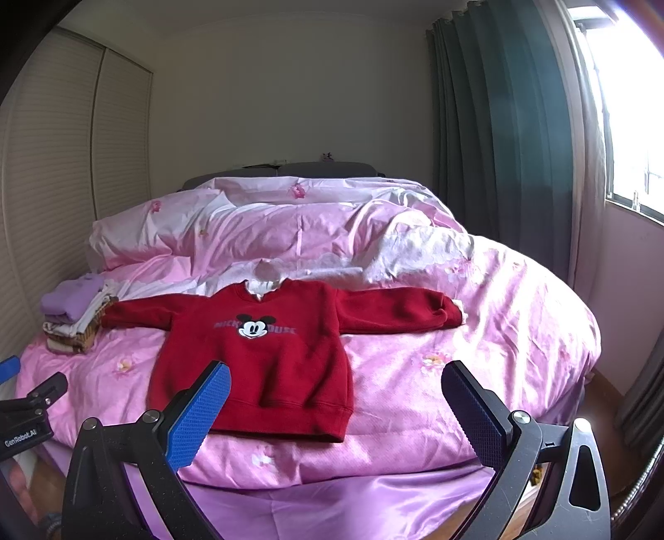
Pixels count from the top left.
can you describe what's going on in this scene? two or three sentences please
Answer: it's a bedroom with a bed covered in shiny pink bedding, and a red mickey mouse sweatshirt is spread out flat on top. a small stack of folded clothes sits on the left side of the bed, and there are teal curtains by a bright window on the right. gripper jaws with blue pads reach in from the bottom of the view.
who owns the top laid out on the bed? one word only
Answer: unknown
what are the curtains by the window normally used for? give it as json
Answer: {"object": "curtains", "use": "blocking light and giving privacy"}
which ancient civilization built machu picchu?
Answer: the inca
How much greater is the camera distance to the point at (302, 163) than to the sweatshirt at (266, 353)? A rough figure will do.
Answer: 1736 mm.
